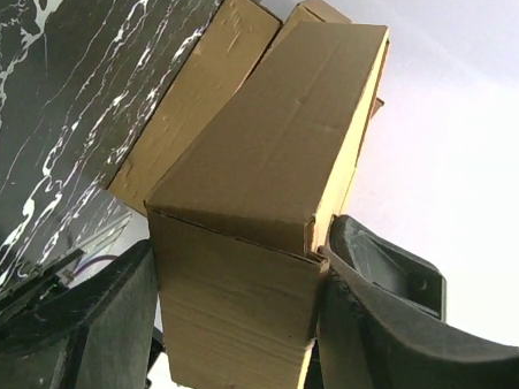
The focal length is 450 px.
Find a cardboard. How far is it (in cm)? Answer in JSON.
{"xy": [241, 31], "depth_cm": 46.3}
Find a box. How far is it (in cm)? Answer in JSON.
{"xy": [241, 212], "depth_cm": 11.7}
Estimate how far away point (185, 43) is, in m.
0.426
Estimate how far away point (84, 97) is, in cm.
29.0
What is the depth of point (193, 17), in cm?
39.8
